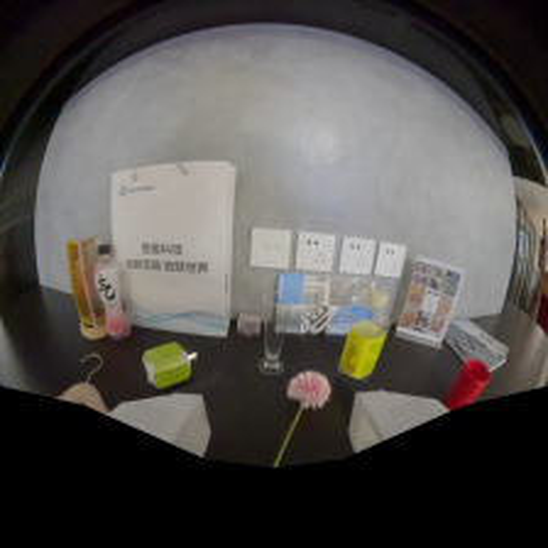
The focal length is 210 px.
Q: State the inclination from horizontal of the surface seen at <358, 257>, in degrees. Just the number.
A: 89
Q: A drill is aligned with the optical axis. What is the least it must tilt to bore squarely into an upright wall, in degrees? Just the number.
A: 18
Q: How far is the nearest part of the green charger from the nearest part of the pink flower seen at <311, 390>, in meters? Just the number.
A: 0.15
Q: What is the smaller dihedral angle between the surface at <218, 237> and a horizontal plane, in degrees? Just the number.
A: 85
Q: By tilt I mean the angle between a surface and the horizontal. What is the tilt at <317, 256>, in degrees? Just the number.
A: 89
